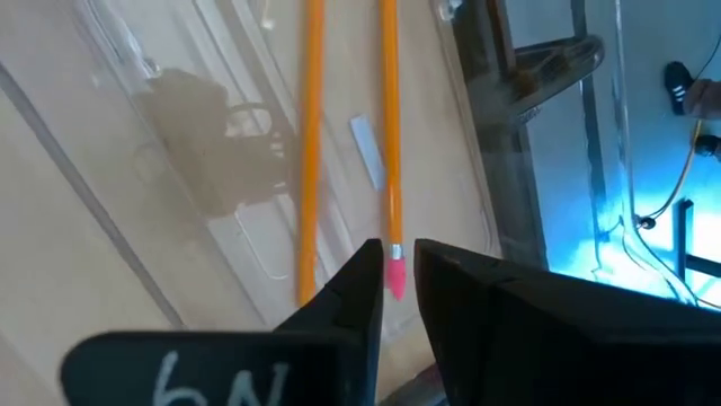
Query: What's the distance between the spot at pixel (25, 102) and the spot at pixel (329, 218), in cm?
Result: 12.9 centimeters
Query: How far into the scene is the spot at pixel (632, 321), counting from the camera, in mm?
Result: 46 millimeters
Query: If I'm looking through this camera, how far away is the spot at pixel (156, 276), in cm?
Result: 16.0 centimeters
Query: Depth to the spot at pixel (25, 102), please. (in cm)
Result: 13.0 centimeters
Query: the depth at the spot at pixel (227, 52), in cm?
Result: 15.6 centimeters
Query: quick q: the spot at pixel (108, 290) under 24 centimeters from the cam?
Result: Yes
